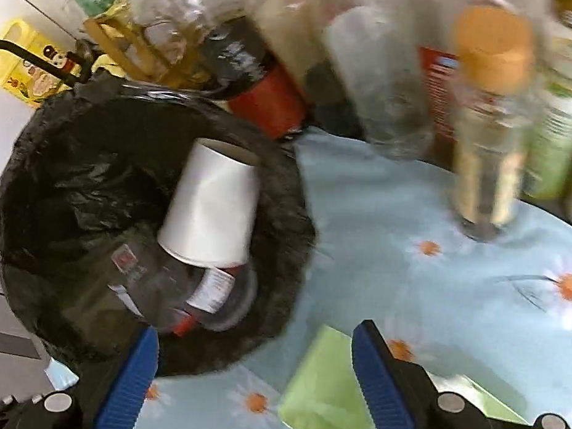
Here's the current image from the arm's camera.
**how wide the white paper cup is? I need it in centimetres. Tell me briefly.**
Looks like 6.6 centimeters.

**The white paper cup: how long? I need it in centimetres. Answer in a sentence.**
That's around 9.9 centimeters.

**Could you check which is nearer to the camera, the crinkled black bag or the green paper at pixel column 323, row 403? Tell me briefly.**
The green paper.

